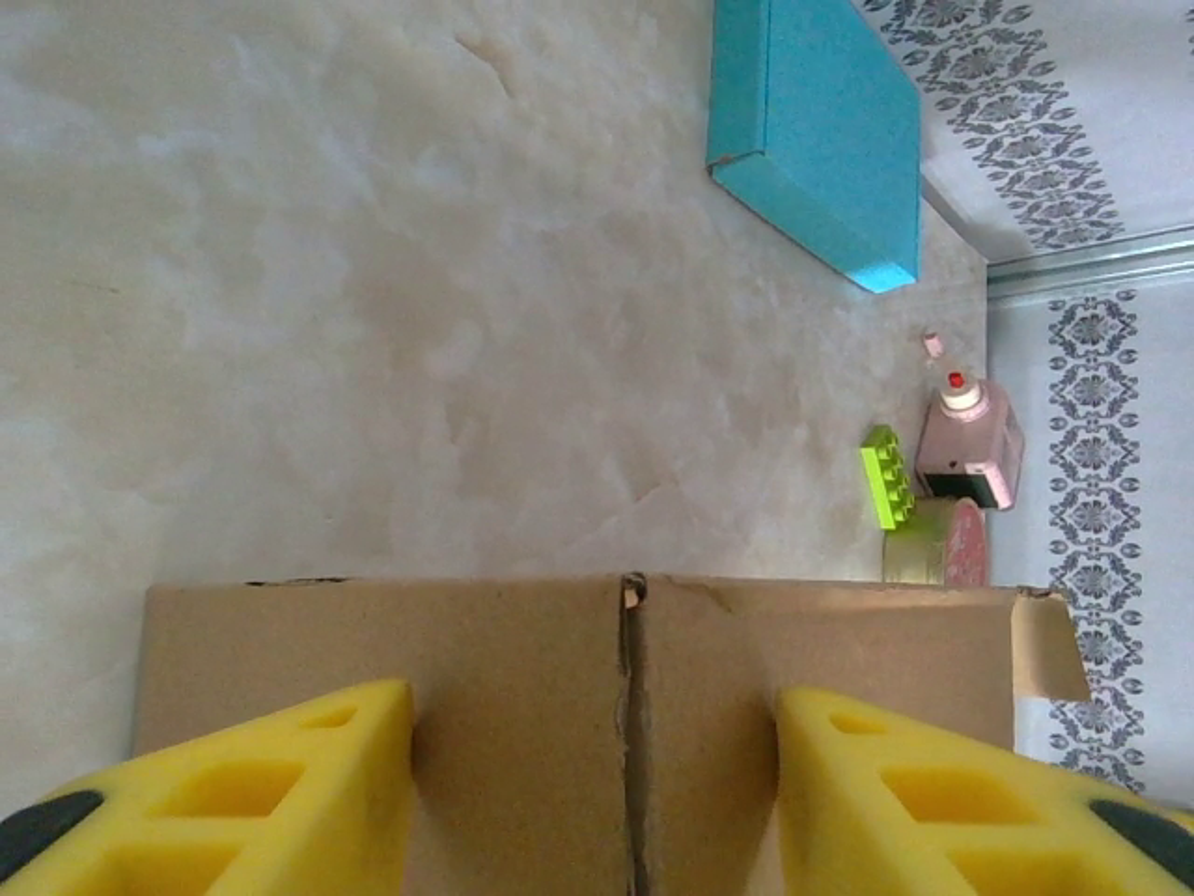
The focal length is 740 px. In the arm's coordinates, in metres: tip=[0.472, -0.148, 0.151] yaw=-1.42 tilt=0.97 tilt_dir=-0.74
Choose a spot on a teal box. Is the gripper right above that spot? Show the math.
Teal box: pixel (814, 112)
Where the gripper would land: (590, 722)
Gap right in the picture ≈ 0.270 m
Gap up in the picture ≈ 0.234 m
Picture right, in the arm's axes = (cos(yaw), sin(yaw)) = (cos(-1.42), sin(-1.42)) = (0.150, -0.989)
Picture up, in the arm's axes = (-sin(yaw), cos(yaw)) = (0.989, 0.150)
Move = gap right × picture right + gap up × picture up = 0.270 × (0.150, -0.989) + 0.234 × (0.989, 0.150) = (0.272, -0.232) m
Goal = tip + move = (0.472, -0.148) + (0.272, -0.232) = (0.744, -0.380) m
Distance to move = √(0.272² + (-0.232)²) = 0.358 m
Lined up (within 0.02 m)? 0.358 ≥ 0.02, so no
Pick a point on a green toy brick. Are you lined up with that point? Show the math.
Green toy brick: pixel (888, 480)
Where the gripper would land: (590, 722)
Gap right in the picture ≈ 0.417 m
Gap up in the picture ≈ 0.053 m
Picture right, in the arm's axes = (cos(yaw), sin(yaw)) = (cos(-1.42), sin(-1.42)) = (0.150, -0.989)
Picture up, in the arm's axes = (-sin(yaw), cos(yaw)) = (0.989, 0.150)
Move = gap right × picture right + gap up × picture up = 0.417 × (0.150, -0.989) + 0.053 × (0.989, 0.150) = (0.115, -0.404) m
Goal = tip + move = (0.472, -0.148) + (0.115, -0.404) = (0.587, -0.552) m
Distance to move = √(0.115² + (-0.404)²) = 0.420 m
Lined up (within 0.02 m)? 0.420 ≥ 0.02, so no
